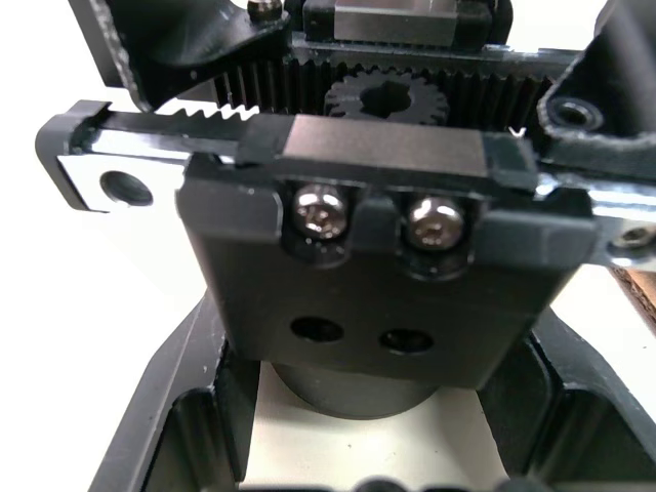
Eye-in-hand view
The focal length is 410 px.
Pixel (265,378) — depth? 0.090 m.
Check: pixel (372,107) nearer than 0.03 m to camera? True or false? False.
What's the depth to pixel (76,380)? 0.089 m.
Depth reading at pixel (365,47)? 0.060 m.
From the camera, how far is pixel (270,92)? 0.065 m.
How far from the camera would you say pixel (562,346) is? 0.063 m.
How far into the scene is pixel (455,95), counting from the camera? 0.061 m.
